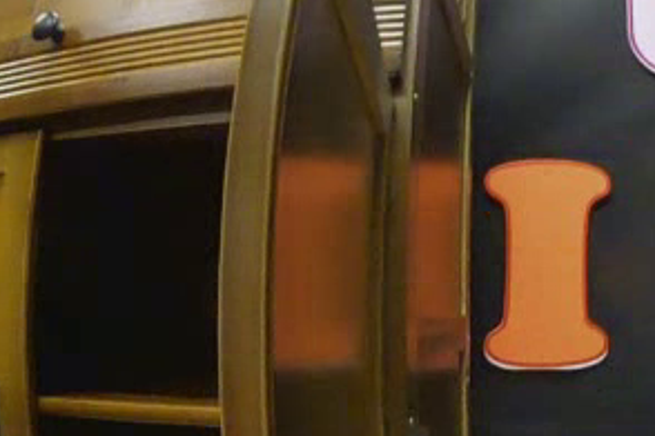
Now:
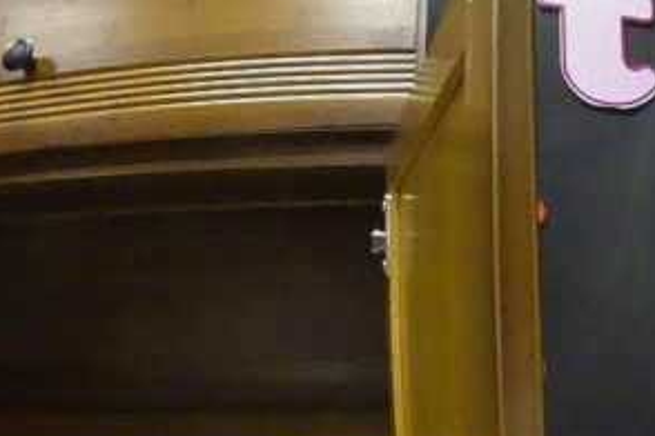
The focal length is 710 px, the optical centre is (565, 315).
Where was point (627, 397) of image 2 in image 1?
out of view
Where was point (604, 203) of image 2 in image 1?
out of view
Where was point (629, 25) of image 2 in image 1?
out of view
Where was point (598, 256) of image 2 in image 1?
out of view
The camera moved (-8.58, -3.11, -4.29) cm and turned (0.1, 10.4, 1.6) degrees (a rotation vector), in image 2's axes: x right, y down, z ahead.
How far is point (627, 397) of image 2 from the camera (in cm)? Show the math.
Match in image 1: out of view, so can't triangulate
Depth by eye: about 104.8 cm
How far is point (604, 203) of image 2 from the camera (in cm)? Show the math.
Match in image 1: out of view, so can't triangulate
Depth by eye: about 105.5 cm
